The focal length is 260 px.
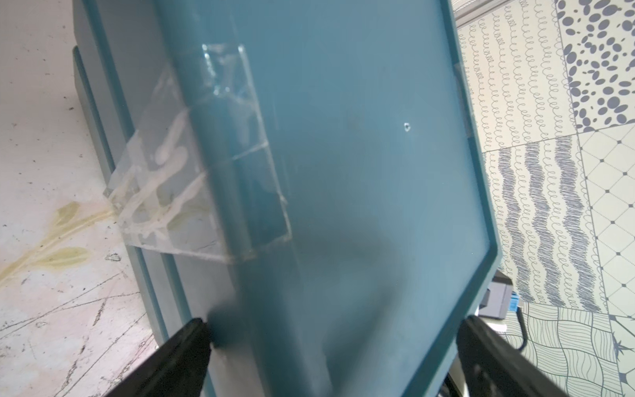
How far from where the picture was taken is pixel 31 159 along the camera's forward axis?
0.666ft

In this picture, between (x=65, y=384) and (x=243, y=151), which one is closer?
(x=243, y=151)

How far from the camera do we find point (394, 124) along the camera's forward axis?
0.121 metres

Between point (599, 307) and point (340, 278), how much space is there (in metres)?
0.746

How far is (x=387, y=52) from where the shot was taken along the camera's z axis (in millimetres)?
121

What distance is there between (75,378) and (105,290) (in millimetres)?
57

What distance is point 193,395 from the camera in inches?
3.61

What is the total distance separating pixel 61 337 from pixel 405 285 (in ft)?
0.813

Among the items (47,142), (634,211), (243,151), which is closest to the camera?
(243,151)

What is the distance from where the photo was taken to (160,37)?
66mm

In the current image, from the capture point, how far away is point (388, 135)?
0.117 m

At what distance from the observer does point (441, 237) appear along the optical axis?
0.460 feet

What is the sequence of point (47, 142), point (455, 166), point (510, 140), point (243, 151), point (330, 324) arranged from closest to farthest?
point (243, 151) < point (330, 324) < point (455, 166) < point (47, 142) < point (510, 140)

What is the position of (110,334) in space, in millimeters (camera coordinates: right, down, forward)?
(-162, 100, 226)

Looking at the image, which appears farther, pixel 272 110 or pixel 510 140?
pixel 510 140

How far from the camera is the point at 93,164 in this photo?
224 mm

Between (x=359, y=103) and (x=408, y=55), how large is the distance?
0.056 metres

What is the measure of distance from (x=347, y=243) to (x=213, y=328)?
52 millimetres

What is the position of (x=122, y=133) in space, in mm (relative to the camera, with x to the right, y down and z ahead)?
(-86, -27, 122)

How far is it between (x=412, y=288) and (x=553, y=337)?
73.8 cm

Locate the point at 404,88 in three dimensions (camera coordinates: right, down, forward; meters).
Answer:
(0.044, -0.053, 0.129)

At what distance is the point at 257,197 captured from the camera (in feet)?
0.236

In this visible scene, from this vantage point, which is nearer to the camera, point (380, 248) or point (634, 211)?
point (380, 248)
